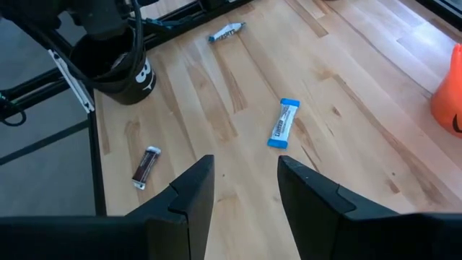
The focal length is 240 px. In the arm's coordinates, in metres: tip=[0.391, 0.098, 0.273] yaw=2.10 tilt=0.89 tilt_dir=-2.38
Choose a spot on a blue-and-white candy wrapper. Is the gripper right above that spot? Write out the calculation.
Blue-and-white candy wrapper: at (278, 139)
Going straight down, the gripper lands at: (288, 229)
Gap right in the image ~ -0.001 m
Gap up in the image ~ 0.141 m
Image right, in the arm's axes = (cos(yaw), sin(yaw)) = (cos(2.10), sin(2.10)) = (-0.505, 0.863)
Image up, in the arm's axes = (-sin(yaw), cos(yaw)) = (-0.863, -0.505)
Move = gap right * image right + gap up * image up = -0.001 * (-0.505, 0.863) + 0.141 * (-0.863, -0.505) = (-0.121, -0.072) m
New position = tip + move = (0.391, 0.098) + (-0.121, -0.072) = (0.270, 0.026) m
Length of the move = sqrt((-0.121)**2 + (-0.072)**2) = 0.141 m
Lined up (within 0.02 m)? 0.141 >= 0.02, so no
